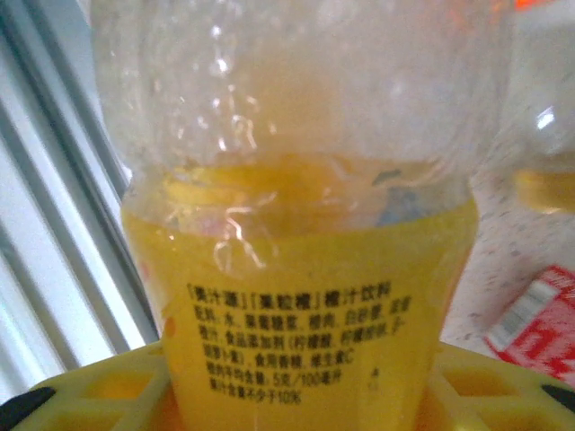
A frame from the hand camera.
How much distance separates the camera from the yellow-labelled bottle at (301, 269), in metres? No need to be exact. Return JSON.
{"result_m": 0.05}
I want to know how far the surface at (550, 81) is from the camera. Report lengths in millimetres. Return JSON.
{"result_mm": 154}
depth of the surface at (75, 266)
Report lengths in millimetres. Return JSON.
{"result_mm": 172}
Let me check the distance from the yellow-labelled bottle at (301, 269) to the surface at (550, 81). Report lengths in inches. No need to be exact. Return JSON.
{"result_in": 7}
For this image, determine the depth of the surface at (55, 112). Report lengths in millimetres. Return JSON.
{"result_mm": 165}
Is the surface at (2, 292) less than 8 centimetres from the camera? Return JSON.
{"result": false}
